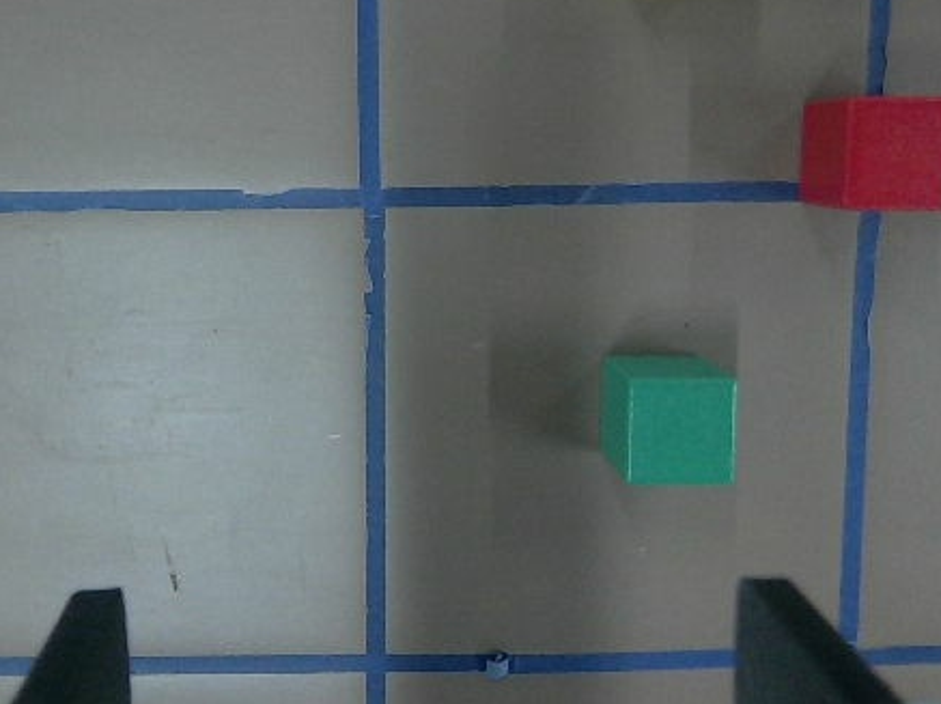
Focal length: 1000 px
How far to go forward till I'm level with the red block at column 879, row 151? 28.3 centimeters.
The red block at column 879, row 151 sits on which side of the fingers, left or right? Right.
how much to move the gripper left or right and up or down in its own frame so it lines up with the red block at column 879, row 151 21.6 centimeters right, 6.8 centimeters up.
